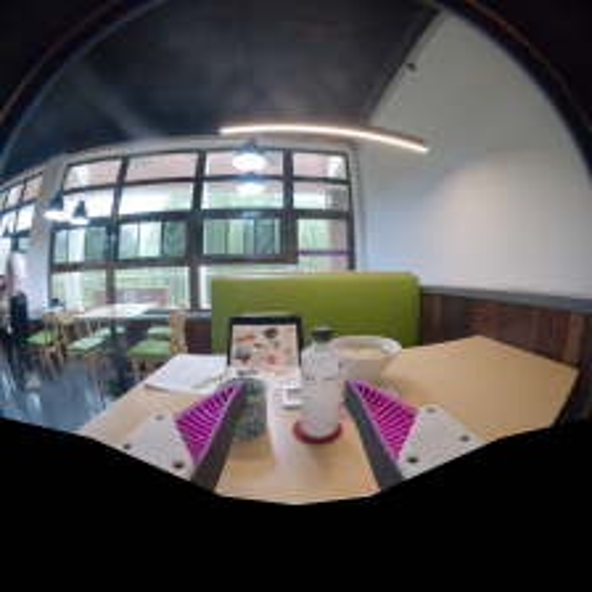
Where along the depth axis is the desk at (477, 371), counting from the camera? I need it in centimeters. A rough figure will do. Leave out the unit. 51
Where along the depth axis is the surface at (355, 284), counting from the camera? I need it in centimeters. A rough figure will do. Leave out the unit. 140
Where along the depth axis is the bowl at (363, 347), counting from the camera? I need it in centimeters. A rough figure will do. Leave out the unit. 65
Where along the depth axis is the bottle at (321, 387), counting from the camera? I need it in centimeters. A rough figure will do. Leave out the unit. 31
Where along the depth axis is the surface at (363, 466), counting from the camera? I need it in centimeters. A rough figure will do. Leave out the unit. 26
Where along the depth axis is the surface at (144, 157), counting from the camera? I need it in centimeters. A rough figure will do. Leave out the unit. 240
